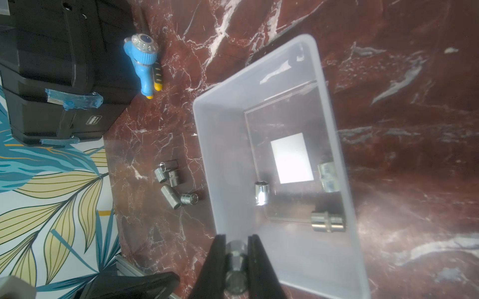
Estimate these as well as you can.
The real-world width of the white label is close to 1.4 inches.
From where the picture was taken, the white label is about 7.0 inches away.
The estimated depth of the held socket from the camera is 2.9 inches.
